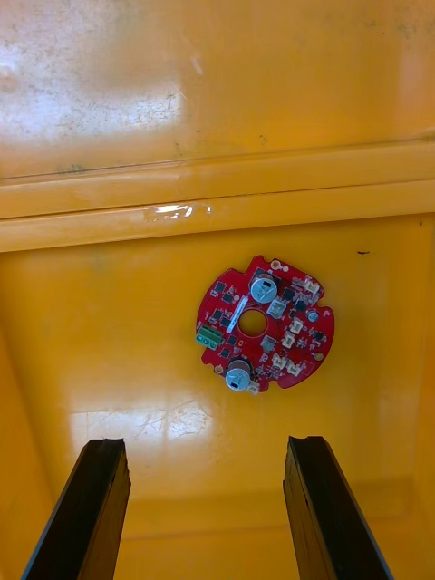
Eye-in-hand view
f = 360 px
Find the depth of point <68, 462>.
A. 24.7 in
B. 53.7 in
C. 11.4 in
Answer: C. 11.4 in
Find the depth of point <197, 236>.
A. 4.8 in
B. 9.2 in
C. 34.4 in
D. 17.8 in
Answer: B. 9.2 in
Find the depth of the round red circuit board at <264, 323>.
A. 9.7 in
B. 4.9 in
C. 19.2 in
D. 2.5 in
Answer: A. 9.7 in
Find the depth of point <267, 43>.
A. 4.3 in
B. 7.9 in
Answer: B. 7.9 in
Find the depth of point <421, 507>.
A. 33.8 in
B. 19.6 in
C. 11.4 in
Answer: C. 11.4 in
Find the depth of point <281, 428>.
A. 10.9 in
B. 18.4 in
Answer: A. 10.9 in
